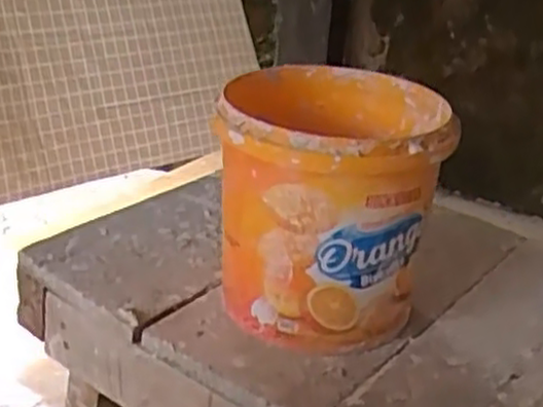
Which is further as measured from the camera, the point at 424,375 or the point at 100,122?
the point at 100,122

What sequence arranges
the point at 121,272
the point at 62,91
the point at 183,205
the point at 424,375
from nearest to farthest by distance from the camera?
the point at 424,375 → the point at 121,272 → the point at 183,205 → the point at 62,91

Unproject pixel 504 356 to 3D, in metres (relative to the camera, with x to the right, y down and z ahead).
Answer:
(0.165, 0.108, 0.542)

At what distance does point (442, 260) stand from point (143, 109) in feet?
5.59

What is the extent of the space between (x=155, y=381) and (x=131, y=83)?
171.9 centimetres

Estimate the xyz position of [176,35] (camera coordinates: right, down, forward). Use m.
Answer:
(-0.283, -0.501, 2.313)

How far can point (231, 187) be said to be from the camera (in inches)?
20.04

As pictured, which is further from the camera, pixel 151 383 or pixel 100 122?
pixel 100 122

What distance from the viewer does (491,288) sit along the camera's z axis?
2.076 feet

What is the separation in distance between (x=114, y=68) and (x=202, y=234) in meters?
1.58

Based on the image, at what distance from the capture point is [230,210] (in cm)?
52.5

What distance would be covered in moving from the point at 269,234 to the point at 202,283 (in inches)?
4.72

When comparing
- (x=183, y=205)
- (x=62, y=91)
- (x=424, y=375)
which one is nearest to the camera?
(x=424, y=375)

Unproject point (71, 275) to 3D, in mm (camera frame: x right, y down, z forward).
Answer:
(-154, 56, 601)

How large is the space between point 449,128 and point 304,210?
0.359ft

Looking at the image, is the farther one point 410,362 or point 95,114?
point 95,114

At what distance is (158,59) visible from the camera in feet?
7.45

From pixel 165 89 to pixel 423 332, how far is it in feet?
6.01

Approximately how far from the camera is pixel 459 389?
1.666 feet

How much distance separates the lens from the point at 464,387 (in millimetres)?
508

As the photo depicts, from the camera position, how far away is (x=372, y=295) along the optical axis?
0.52 m

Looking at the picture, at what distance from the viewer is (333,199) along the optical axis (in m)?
0.48

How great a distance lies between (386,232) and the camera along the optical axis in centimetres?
49.9
